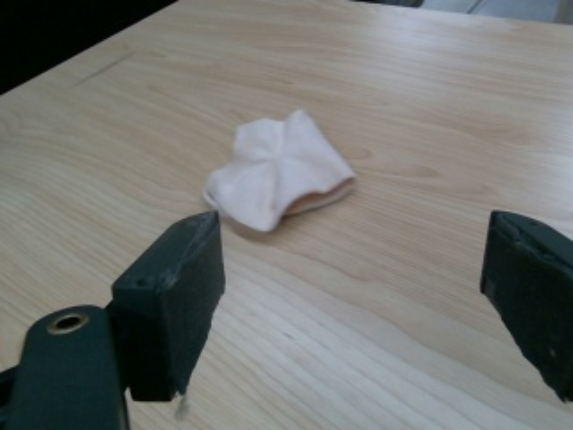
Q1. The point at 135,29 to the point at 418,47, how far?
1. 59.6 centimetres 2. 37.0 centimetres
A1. 2. 37.0 centimetres

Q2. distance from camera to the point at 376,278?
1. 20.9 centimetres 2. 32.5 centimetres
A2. 1. 20.9 centimetres

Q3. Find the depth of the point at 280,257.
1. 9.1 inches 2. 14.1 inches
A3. 1. 9.1 inches

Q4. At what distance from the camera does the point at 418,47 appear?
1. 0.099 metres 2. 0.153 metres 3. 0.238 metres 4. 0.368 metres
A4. 4. 0.368 metres

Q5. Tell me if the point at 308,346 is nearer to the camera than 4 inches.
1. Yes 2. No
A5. 2. No

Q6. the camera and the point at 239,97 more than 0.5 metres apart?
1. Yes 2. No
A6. 2. No

